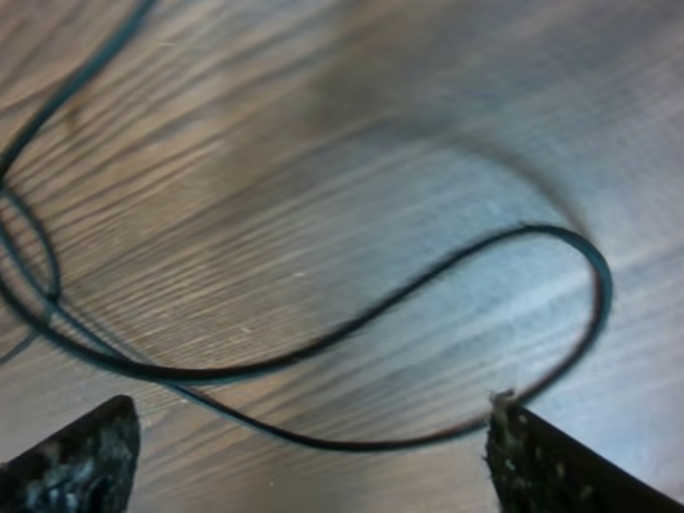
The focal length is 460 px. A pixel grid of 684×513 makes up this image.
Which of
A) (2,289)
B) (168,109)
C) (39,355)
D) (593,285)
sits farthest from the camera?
(39,355)

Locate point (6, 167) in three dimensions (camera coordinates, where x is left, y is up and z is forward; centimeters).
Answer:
(13.5, 3.6, 17.8)

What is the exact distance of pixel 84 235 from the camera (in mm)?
193

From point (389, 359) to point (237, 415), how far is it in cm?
9.4

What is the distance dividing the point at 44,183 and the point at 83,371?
113 millimetres

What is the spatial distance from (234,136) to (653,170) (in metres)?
0.144

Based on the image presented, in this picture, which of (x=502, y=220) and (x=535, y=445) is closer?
(x=535, y=445)

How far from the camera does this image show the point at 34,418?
0.270 metres

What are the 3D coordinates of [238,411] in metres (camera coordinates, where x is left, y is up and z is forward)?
(0.056, -0.084, 0.248)

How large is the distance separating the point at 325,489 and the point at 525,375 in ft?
0.474

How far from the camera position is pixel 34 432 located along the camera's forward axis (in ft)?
0.910

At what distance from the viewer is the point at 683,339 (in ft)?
0.650

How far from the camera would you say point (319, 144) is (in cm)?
16.3

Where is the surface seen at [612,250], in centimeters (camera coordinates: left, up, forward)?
(-10.1, 0.2, 17.8)

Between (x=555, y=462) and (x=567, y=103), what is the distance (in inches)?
4.68

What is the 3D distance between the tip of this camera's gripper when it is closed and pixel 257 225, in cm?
10.4

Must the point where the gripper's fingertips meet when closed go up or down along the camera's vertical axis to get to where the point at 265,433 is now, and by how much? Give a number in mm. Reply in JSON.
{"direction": "down", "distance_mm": 65}

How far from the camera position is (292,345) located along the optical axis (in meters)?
0.218

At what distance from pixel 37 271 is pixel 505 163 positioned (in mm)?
206

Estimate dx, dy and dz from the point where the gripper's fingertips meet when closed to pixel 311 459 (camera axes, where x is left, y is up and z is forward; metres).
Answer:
(0.012, -0.083, 0.171)

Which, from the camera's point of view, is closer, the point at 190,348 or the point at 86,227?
the point at 86,227

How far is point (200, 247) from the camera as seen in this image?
191 millimetres

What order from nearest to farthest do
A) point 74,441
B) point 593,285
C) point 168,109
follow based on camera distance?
1. point 74,441
2. point 168,109
3. point 593,285

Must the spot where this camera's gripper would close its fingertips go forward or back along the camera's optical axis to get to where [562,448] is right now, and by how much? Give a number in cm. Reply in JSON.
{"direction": "back", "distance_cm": 2.2}

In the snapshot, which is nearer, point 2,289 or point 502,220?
point 502,220

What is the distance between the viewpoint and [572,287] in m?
0.188

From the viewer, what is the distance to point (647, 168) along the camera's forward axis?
160 mm
